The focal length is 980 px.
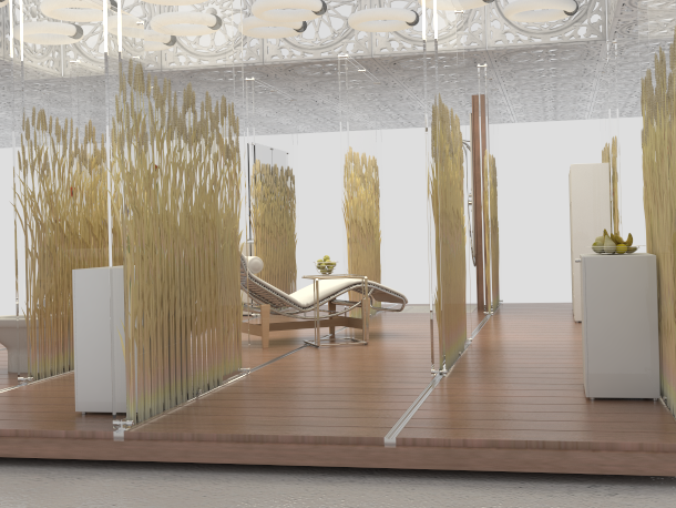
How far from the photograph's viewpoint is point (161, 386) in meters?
4.86

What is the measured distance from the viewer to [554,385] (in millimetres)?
5513

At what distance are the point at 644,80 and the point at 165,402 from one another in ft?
10.1

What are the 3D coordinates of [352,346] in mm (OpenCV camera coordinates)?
(116, 719, 7669)

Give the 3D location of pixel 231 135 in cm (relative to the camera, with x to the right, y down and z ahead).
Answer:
(-65, -72, 597)

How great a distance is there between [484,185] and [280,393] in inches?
203

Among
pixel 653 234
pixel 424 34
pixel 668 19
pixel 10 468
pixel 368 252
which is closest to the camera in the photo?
pixel 668 19

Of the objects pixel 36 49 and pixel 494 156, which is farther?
pixel 494 156

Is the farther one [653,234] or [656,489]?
[653,234]

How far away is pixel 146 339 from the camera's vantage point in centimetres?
470

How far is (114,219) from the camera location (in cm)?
454

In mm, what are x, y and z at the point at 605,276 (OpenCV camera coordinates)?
(1347, 114, 4956)

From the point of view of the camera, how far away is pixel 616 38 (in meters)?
9.91

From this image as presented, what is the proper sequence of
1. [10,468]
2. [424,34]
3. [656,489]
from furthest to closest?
[424,34]
[10,468]
[656,489]

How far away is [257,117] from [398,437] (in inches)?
276

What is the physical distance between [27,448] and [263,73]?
7.64 m

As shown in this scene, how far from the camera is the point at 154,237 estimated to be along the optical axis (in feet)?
15.8

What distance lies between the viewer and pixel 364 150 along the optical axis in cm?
1010

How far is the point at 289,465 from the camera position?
14.0 feet

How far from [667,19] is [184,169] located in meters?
2.51

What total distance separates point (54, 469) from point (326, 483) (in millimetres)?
1289

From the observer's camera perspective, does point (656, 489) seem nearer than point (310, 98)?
Yes

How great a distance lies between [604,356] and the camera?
4.97m
